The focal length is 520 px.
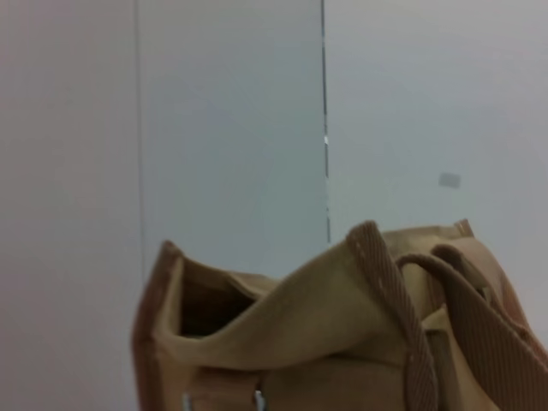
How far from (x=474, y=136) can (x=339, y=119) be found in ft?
0.761

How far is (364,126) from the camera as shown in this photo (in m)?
0.913

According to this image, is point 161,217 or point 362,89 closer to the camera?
point 161,217

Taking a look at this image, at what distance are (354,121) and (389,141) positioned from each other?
0.075 m

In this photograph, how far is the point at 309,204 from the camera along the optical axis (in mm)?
915

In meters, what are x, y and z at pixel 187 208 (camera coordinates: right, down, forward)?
(-0.105, 0.001, 0.672)

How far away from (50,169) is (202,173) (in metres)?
0.216

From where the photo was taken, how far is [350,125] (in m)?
0.926

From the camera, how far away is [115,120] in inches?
22.87

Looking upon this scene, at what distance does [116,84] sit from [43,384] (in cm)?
32.3

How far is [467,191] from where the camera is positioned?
827 mm

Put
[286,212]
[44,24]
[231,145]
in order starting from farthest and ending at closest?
[286,212]
[231,145]
[44,24]

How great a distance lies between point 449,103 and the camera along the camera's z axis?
836mm

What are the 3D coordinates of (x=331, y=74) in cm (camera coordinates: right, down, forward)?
(11.4, -24.1, 94.1)

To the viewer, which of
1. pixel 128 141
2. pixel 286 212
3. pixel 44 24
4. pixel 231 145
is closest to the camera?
pixel 44 24

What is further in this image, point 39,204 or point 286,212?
point 286,212

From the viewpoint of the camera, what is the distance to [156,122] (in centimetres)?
62.8

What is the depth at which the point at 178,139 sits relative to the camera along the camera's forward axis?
0.659 metres

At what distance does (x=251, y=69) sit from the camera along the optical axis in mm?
777

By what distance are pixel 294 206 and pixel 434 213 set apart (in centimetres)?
22.8

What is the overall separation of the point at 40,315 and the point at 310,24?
65.2cm

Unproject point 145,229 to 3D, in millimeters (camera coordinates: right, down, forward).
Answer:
(-146, 25, 619)

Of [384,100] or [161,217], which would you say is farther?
[384,100]
